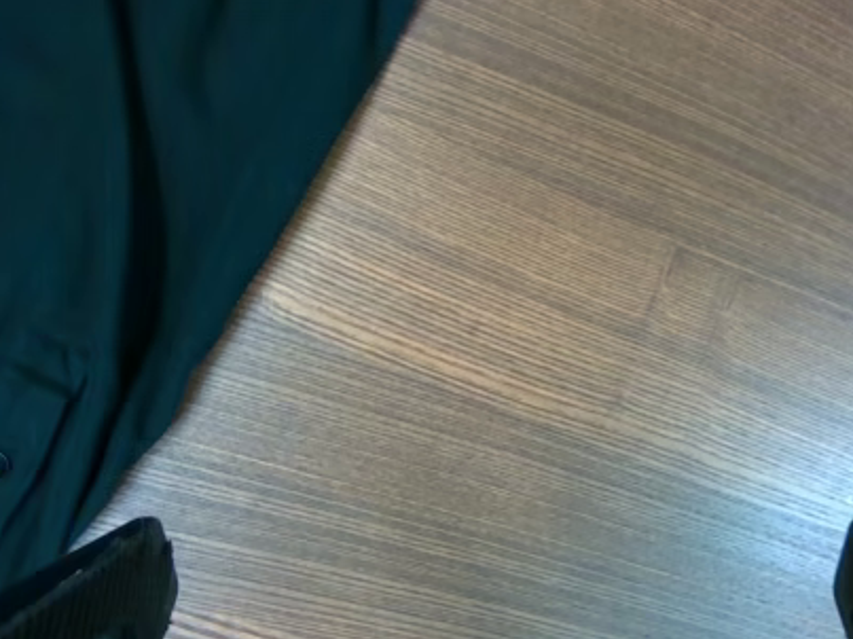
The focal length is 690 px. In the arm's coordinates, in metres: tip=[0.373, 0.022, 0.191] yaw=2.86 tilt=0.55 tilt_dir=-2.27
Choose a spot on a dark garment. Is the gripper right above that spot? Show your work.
Dark garment: at (102, 79)
Where the gripper would land: (392, 405)
Offset right in the picture ≈ -0.111 m
Offset up in the picture ≈ 0.125 m
Picture right, in the arm's axes = (cos(yaw), sin(yaw)) = (cos(2.86), sin(2.86)) = (-0.961, 0.278)
Picture up, in the arm's axes = (-sin(yaw), cos(yaw)) = (-0.278, -0.961)
Move = offset right × picture right + offset up × picture up = -0.111 × (-0.961, 0.278) + 0.125 × (-0.278, -0.961) = (0.072, -0.151) m
New position = tip + move = (0.373, 0.022) + (0.072, -0.151) = (0.445, -0.129) m
Distance to move = √(0.072² + (-0.151)²) = 0.167 m
Lined up (within 0.02 m)? 0.167 ≥ 0.02, so no
